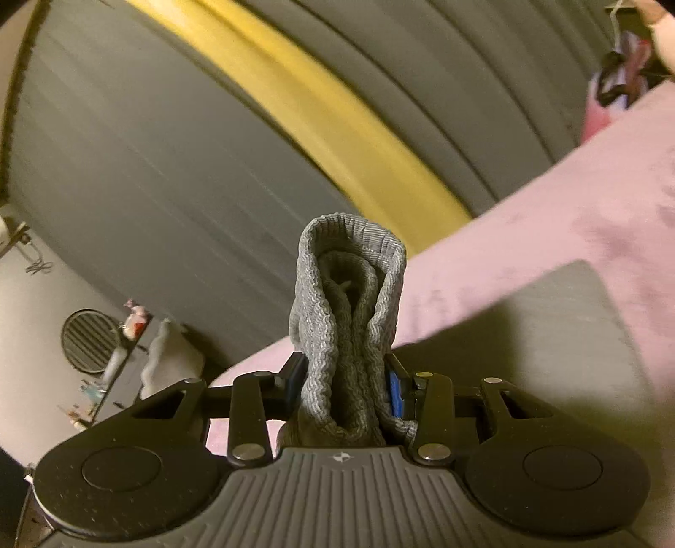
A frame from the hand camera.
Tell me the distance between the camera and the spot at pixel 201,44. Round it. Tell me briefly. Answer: Depth: 79 cm.
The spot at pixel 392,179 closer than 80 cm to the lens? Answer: No
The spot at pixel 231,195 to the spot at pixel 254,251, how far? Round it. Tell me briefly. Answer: About 26 cm apart.
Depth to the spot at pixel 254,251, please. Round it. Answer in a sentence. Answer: It's about 131 cm away.
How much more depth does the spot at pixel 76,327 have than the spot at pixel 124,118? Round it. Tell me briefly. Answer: Around 69 cm deeper.
